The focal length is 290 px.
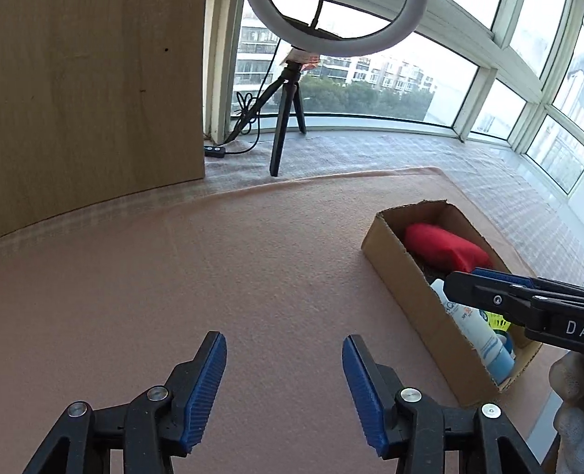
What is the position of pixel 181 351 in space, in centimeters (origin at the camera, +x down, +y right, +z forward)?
(10.5, -10.3, 23.6)

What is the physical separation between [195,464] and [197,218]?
289 millimetres

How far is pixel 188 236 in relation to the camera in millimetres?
336

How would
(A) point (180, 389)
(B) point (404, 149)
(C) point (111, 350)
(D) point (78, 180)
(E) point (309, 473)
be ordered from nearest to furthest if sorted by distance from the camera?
(A) point (180, 389)
(E) point (309, 473)
(C) point (111, 350)
(D) point (78, 180)
(B) point (404, 149)

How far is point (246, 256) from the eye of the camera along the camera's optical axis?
1.084 ft

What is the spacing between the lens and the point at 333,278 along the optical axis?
33.1cm

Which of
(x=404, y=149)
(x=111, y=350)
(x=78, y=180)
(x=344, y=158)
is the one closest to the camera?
(x=111, y=350)

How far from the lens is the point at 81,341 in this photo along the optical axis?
21.4 centimetres

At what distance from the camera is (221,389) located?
0.219 meters

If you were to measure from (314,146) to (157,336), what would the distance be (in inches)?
18.48

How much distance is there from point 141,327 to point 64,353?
0.305ft

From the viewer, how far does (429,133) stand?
2.723 ft

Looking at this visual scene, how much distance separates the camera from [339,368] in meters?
0.254

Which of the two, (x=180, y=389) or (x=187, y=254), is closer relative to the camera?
(x=180, y=389)

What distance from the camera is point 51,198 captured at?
0.300 metres

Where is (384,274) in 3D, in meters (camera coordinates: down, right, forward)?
(0.045, 0.115, 0.340)

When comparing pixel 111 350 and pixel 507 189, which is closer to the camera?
pixel 111 350

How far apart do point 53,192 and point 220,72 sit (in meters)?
0.320

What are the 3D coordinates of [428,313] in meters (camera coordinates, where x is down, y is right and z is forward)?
(0.081, 0.151, 0.279)

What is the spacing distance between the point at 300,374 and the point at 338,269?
0.141 meters

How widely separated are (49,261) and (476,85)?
1230mm

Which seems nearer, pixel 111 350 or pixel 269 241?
pixel 111 350

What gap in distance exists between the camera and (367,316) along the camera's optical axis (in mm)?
302
